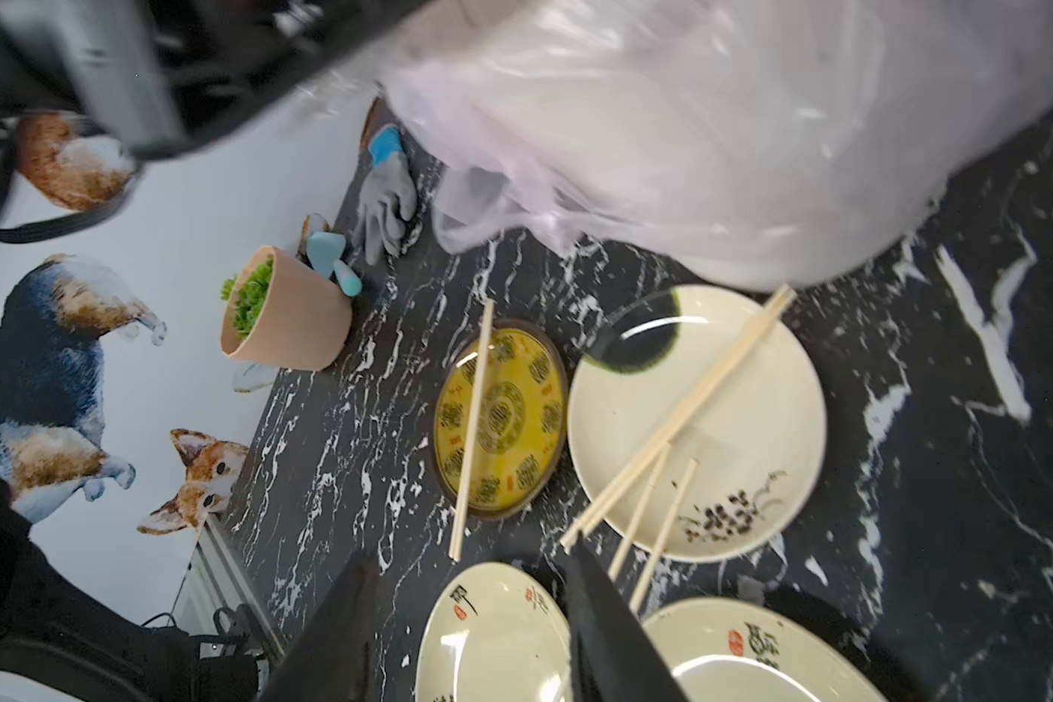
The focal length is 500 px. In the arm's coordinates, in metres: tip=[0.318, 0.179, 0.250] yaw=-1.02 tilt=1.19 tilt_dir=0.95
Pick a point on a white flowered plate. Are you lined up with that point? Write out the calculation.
White flowered plate: pixel (754, 669)
Going straight down, the gripper lands at: (831, 611)
Gap right in the image ≈ -0.038 m
Gap up in the image ≈ -0.021 m
Image right, in the arm's axes = (cos(yaw), sin(yaw)) = (cos(-1.02), sin(-1.02)) = (0.523, -0.852)
Image up, in the arm's axes = (-sin(yaw), cos(yaw)) = (0.852, 0.523)
Move = gap right × image right + gap up × image up = -0.038 × (0.523, -0.852) + (-0.021) × (0.852, 0.523) = (-0.038, 0.021) m
New position = tip + move = (0.318, 0.179) + (-0.038, 0.021) = (0.280, 0.200) m
Length of the move = √((-0.038)² + 0.021²) = 0.043 m
Lined up (within 0.02 m)? 0.043 ≥ 0.02, so no
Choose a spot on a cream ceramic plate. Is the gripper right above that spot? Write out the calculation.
Cream ceramic plate: pixel (754, 438)
Going straight down, the gripper lands at: (831, 611)
Gap right in the image ≈ -0.010 m
Gap up in the image ≈ 0.077 m
Image right, in the arm's axes = (cos(yaw), sin(yaw)) = (cos(-1.02), sin(-1.02)) = (0.523, -0.852)
Image up, in the arm's axes = (-sin(yaw), cos(yaw)) = (0.852, 0.523)
Move = gap right × image right + gap up × image up = -0.010 × (0.523, -0.852) + 0.077 × (0.852, 0.523) = (0.060, 0.049) m
New position = tip + move = (0.318, 0.179) + (0.060, 0.049) = (0.378, 0.228) m
Length of the move = √(0.060² + 0.049²) = 0.077 m
Lined up (within 0.02 m)? 0.077 ≥ 0.02, so no
